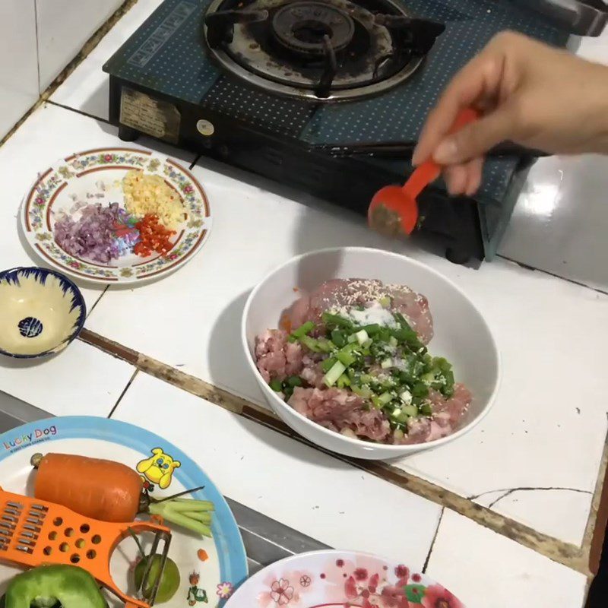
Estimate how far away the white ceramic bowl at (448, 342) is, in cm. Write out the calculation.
Edges: (244, 354), (498, 354)
Actual span ≈ 28.9 cm
Span in pixels = 498 - 244 = 254 px
Focal length ≈ 670 px
Depth = focal length × actual span / span in pixels = 670 × 28.9 / 254 = 76.2 cm
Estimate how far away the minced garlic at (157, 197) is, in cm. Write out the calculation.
Edges: (121, 187), (185, 210)
Actual span ≈ 8.7 cm
Span in pixels = √((185 - 121)² + (210 - 187)²) = 68 px
Depth = focal length × actual span / span in pixels = 670 × 8.7 / 68 = 85.7 cm
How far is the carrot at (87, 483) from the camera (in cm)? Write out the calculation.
Edges: (33, 476), (141, 497)
Actual span ≈ 9.9 cm
Span in pixels = √((141 - 33)² + (497 - 476)²) = 110 px
Depth = focal length × actual span / span in pixels = 670 × 9.9 / 110 = 60.3 cm
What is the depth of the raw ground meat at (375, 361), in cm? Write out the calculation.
Edges: (255, 364), (450, 364)
Actual span ≈ 20.4 cm
Span in pixels = 450 - 255 = 195 px
Depth = focal length × actual span / span in pixels = 670 × 20.4 / 195 = 70.1 cm
